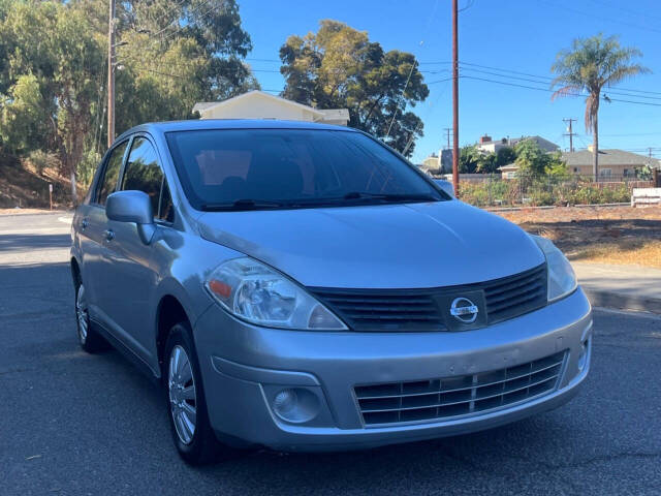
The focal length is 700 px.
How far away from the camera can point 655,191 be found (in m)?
30.0

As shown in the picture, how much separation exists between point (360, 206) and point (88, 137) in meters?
40.7

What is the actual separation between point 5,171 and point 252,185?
1757 inches

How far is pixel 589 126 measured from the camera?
1839 inches

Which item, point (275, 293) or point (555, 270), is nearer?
point (275, 293)

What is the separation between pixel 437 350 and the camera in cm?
282

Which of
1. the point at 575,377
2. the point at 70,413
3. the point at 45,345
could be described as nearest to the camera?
the point at 575,377

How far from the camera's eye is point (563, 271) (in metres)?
3.57

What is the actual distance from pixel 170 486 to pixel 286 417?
0.82 metres

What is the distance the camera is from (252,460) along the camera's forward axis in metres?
3.51

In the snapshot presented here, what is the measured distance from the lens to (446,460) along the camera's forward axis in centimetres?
346

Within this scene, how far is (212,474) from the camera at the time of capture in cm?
336

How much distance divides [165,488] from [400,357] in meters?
1.33

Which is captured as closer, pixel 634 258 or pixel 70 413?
pixel 70 413

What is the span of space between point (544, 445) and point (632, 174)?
257 feet

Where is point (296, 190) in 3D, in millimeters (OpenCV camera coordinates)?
(-193, -329, 4027)

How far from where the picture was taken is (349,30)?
2313 inches

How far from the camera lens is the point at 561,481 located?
321 cm

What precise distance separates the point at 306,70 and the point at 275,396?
2331 inches

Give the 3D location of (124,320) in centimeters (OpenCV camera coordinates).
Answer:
(-130, 46, 441)

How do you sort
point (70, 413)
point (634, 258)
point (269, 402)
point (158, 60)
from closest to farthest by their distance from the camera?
point (269, 402) < point (70, 413) < point (634, 258) < point (158, 60)

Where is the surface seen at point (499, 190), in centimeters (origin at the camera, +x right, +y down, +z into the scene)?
(930, -316, 3862)
